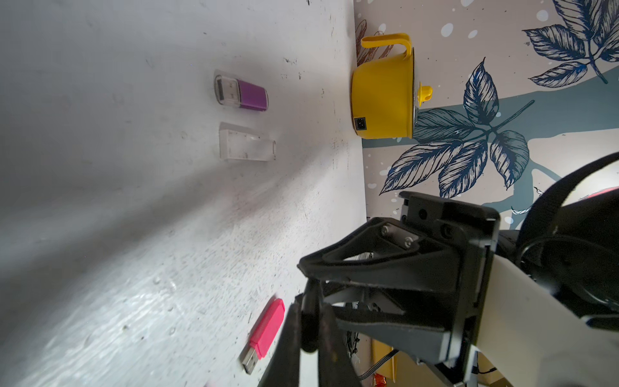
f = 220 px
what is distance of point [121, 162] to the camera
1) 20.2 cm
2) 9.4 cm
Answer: 2)
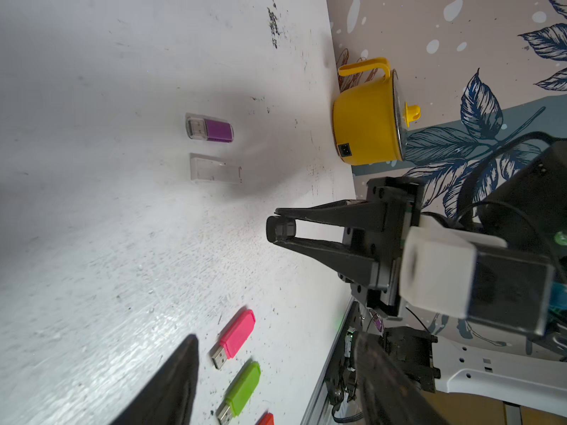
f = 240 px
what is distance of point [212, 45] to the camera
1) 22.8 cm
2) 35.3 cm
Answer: 1)
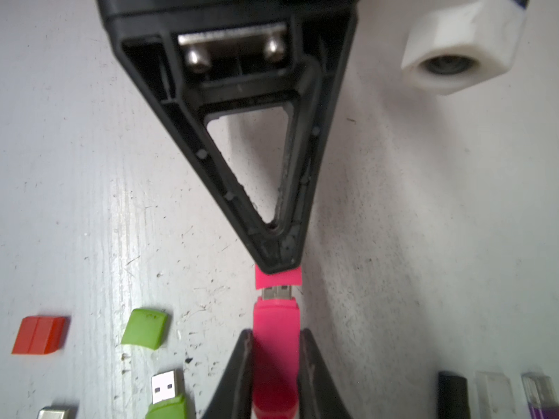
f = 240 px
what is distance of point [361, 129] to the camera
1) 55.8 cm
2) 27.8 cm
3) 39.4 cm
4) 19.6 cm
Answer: 4)
